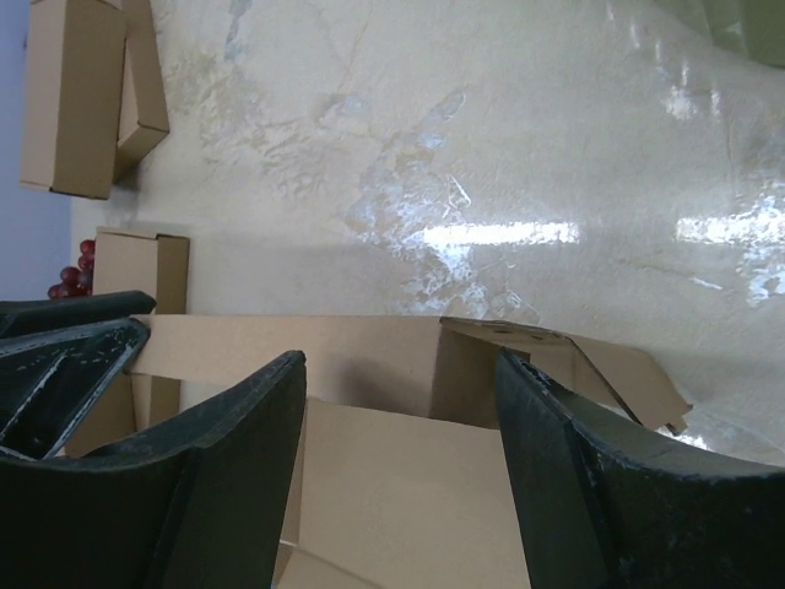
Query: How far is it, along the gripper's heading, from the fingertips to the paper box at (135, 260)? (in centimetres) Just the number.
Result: 23.7
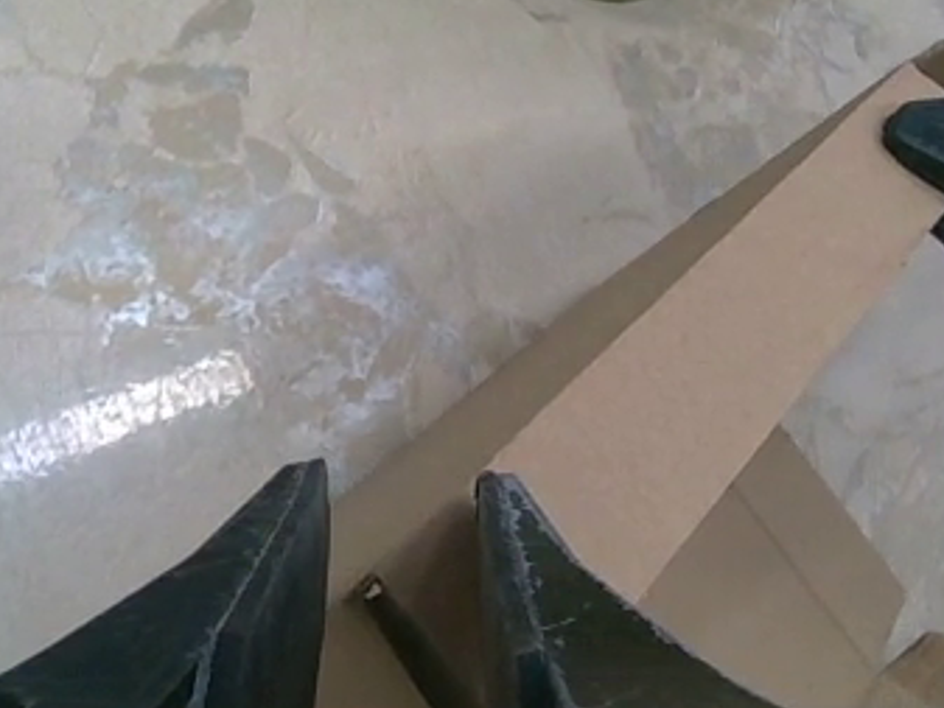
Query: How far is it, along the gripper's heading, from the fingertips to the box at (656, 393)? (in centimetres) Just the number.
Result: 2.6
